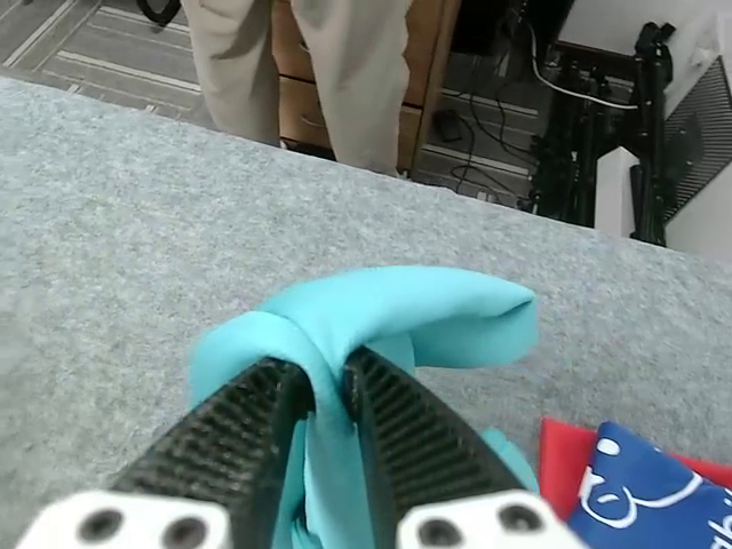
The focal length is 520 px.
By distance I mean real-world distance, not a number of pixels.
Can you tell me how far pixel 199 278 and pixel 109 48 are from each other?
4.362ft

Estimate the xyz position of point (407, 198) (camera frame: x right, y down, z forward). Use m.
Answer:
(0.039, -0.055, 0.422)

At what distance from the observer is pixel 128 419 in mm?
347

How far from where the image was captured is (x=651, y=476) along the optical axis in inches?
11.44

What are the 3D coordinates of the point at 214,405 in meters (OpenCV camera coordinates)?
(-0.028, 0.027, 0.101)

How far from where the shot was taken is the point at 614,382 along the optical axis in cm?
34.9

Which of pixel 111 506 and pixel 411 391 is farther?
pixel 411 391

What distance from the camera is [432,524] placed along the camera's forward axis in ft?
0.251

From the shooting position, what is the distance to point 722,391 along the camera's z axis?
343mm

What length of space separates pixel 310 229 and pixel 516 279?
162 millimetres

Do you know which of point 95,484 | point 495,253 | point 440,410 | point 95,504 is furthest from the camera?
point 495,253

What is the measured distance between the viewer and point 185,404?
0.350 metres

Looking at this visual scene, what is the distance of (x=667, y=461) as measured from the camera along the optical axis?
0.965 ft

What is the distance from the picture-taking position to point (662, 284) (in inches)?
14.95

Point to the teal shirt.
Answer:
[400,315]

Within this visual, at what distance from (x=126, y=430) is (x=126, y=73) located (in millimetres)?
1300

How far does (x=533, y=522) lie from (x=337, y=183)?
0.373m

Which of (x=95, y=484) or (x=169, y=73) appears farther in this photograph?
(x=169, y=73)
